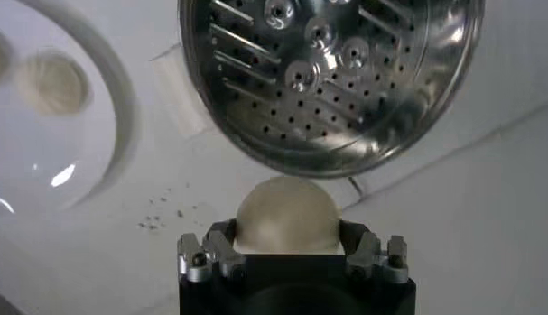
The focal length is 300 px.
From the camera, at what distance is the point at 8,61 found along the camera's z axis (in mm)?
408

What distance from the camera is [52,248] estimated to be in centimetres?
52.5

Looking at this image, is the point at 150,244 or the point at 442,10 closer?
the point at 442,10

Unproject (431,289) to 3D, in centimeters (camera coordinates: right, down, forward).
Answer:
(29.7, 24.9, 55.5)

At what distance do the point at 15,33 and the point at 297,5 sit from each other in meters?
0.381

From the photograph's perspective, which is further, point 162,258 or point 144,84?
point 162,258

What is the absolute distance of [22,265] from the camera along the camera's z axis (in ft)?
1.725

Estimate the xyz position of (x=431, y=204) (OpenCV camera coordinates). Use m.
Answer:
(0.294, 0.087, 0.547)

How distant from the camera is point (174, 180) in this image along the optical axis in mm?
520

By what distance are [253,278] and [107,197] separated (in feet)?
1.498

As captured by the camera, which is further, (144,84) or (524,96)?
(524,96)

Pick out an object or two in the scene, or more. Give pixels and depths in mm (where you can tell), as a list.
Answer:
- empty perforated basket (329, 71): 349 mm
- bun (285, 215)

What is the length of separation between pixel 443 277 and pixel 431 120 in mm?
385

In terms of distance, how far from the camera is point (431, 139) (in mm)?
593

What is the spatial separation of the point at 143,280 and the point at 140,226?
12.5cm

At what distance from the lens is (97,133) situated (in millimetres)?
452

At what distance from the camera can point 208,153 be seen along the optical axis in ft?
1.685

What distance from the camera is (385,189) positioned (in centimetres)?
61.5
